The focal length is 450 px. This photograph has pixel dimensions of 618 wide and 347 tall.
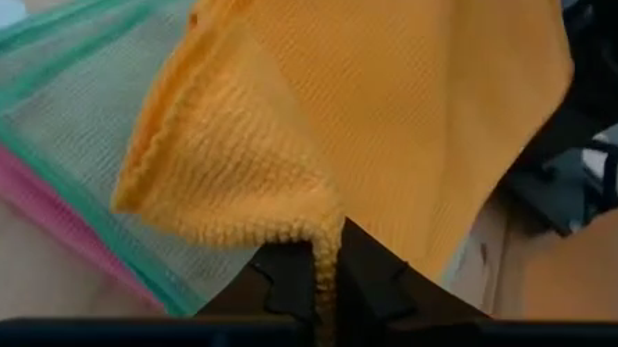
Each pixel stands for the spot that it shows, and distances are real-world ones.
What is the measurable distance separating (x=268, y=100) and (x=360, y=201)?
5.1cm

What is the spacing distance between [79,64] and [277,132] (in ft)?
0.356

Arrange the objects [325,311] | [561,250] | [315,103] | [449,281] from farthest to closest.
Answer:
[561,250]
[449,281]
[315,103]
[325,311]

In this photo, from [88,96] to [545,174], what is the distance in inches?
11.27

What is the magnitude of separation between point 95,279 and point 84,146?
0.148 feet

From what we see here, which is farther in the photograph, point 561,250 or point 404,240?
point 561,250

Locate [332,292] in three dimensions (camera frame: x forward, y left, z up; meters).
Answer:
(0.084, -0.004, -0.022)

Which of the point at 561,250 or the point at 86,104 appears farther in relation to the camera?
the point at 561,250

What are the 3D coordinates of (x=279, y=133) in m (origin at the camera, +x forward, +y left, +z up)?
(0.100, 0.007, 0.009)

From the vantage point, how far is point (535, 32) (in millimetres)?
186

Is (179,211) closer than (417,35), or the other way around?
(179,211)

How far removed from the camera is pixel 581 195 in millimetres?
325

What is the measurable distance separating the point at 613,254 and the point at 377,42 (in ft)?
0.647

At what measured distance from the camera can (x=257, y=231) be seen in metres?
0.089

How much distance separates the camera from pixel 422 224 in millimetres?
157

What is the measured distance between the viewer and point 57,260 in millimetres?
144

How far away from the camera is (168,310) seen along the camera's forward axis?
0.144 metres

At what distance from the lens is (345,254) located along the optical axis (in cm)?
8.1

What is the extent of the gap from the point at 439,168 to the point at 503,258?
0.141 m

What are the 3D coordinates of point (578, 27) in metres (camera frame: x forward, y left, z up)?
(0.247, -0.144, 0.079)

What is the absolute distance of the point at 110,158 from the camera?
5.88 inches

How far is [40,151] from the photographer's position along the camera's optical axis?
0.139 meters

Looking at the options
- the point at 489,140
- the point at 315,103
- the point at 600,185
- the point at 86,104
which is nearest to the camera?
the point at 315,103
